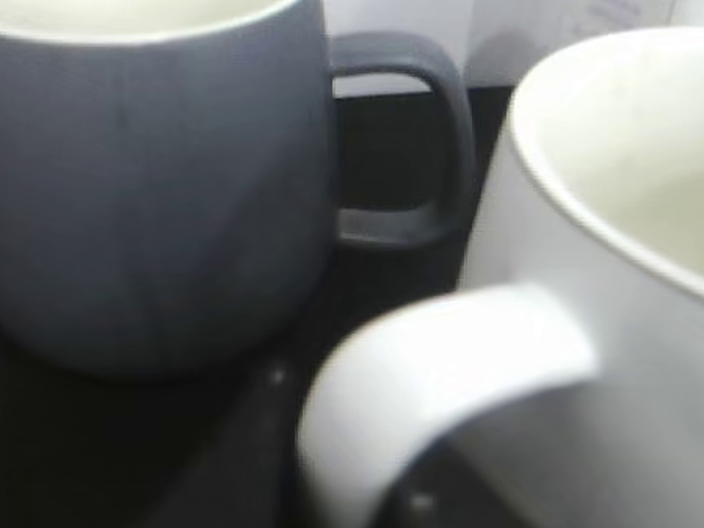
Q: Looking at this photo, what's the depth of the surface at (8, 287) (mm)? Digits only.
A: 163
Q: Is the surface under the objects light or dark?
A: Dark, nearly black
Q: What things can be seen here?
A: A dark grey mug, a white mug, a black surface and something white in the background.
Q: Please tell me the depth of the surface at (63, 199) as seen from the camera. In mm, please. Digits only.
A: 146
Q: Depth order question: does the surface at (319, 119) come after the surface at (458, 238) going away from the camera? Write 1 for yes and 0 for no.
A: 0
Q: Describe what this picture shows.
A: A dark grey mug with a pale inside is on the left, and a white mug is closer to the camera on the right. Both are on a black surface, with something white behind them. The picture is somewhat blurry.
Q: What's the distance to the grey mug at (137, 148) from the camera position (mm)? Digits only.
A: 140
